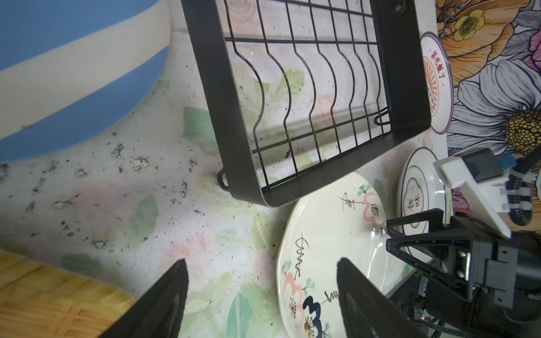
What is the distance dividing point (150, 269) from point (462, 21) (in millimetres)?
823

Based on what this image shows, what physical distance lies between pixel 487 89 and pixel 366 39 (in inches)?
18.00

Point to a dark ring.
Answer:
(416,187)

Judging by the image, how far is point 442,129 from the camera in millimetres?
415

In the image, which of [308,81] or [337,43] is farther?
[337,43]

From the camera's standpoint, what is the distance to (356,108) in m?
0.277

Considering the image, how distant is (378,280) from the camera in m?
0.299

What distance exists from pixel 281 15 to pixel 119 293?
26.7 centimetres

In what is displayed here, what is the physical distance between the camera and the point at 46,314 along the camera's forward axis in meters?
0.100

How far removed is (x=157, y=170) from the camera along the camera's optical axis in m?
0.147

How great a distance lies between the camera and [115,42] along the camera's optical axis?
132 mm

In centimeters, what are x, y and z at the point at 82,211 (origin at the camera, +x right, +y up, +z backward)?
(-11.9, -3.0, -12.4)

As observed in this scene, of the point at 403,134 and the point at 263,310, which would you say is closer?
the point at 263,310

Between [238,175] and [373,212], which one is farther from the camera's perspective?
[373,212]

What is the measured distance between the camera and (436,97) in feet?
1.453

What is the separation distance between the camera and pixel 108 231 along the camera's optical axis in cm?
13.1

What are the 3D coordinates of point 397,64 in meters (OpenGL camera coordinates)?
(0.187, 0.129, -0.266)

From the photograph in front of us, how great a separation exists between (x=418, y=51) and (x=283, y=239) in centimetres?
28.1
